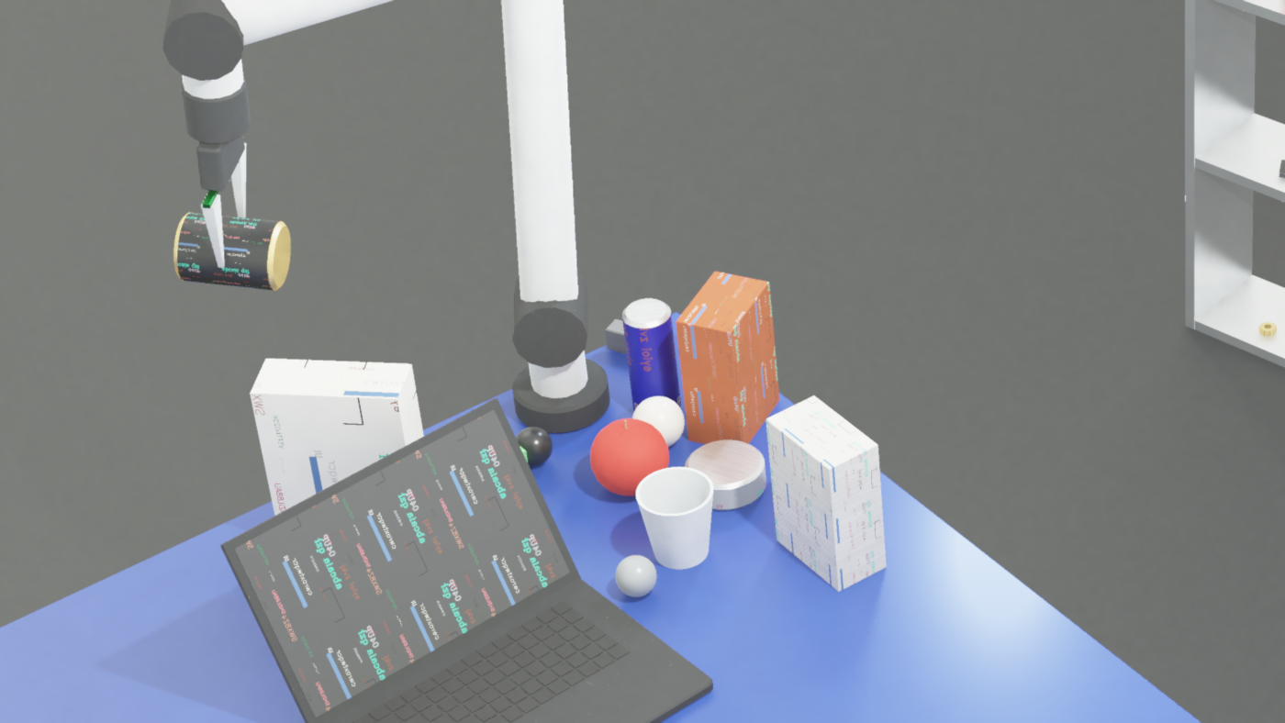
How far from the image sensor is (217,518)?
5.110 m

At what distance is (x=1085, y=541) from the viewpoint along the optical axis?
4875 millimetres

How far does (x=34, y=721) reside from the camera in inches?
134.66

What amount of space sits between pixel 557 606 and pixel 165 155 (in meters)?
2.677

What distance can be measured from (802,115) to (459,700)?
2661mm

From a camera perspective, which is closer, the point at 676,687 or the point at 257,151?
the point at 676,687

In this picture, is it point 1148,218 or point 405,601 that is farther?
point 1148,218

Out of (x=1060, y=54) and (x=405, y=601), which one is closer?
(x=405, y=601)

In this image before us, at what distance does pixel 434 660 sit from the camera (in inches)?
134.62

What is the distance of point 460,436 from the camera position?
345.4 centimetres

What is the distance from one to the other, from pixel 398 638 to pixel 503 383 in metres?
1.932

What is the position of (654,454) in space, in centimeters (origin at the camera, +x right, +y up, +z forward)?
(1.3, -9.9, 358.4)

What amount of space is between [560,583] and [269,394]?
35.8 centimetres

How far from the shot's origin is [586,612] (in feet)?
11.344

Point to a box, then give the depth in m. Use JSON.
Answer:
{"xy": [826, 493], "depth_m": 3.396}

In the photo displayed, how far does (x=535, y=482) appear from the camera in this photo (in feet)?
11.448

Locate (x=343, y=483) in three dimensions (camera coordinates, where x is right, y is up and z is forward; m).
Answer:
(-0.299, -0.122, 3.390)

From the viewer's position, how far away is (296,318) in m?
5.518
